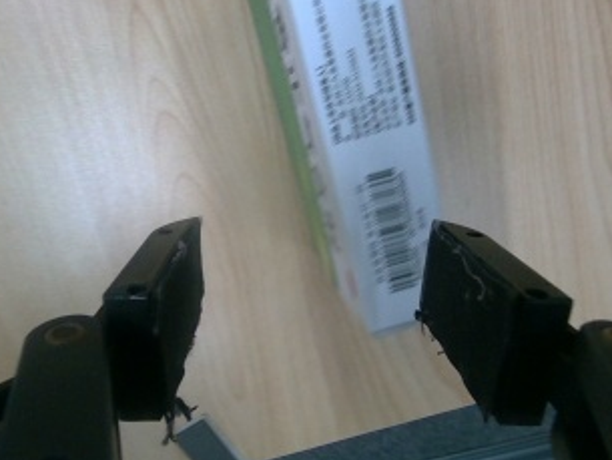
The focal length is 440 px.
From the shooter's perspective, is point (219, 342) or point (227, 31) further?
point (219, 342)

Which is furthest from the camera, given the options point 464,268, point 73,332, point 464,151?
point 464,151

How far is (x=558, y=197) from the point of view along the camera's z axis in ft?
0.795

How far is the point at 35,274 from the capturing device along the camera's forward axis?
20.4 centimetres

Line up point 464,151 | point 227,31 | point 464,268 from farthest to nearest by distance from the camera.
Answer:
point 464,151 → point 227,31 → point 464,268

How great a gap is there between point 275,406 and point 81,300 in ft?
0.394

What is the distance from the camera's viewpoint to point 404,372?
0.829 feet

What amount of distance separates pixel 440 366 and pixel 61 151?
9.07 inches

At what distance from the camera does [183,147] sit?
0.202 metres

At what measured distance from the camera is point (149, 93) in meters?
0.194

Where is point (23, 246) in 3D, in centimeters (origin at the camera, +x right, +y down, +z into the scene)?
(-13.7, 0.8, 20.0)

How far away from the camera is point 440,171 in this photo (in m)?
0.227

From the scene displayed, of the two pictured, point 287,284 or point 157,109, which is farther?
point 287,284

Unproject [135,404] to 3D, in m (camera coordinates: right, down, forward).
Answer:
(-0.029, 0.030, 0.072)

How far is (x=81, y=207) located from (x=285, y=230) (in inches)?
3.93

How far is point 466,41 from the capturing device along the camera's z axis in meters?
0.214

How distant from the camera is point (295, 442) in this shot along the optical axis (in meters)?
0.252

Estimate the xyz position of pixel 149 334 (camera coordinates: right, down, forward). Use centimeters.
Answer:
(-2.5, 1.7, 6.8)

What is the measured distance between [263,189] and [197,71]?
0.205 feet

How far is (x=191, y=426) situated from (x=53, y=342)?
20.2 cm

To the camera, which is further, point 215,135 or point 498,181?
point 498,181

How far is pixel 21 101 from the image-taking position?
0.185 meters
